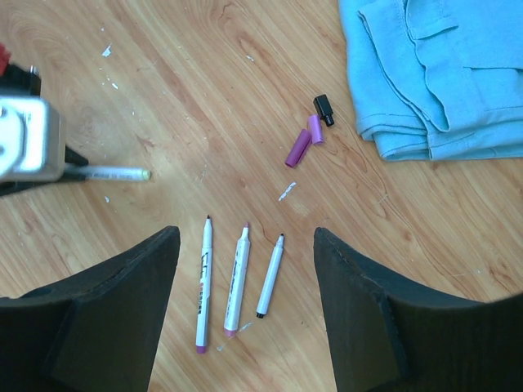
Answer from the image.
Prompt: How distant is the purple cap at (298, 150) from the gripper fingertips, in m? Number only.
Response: 0.201

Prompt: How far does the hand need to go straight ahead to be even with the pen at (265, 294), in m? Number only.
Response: 0.045

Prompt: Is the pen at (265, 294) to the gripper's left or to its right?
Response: right

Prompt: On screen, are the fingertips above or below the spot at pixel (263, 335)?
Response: above

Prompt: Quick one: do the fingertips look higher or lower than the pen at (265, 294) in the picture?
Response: higher

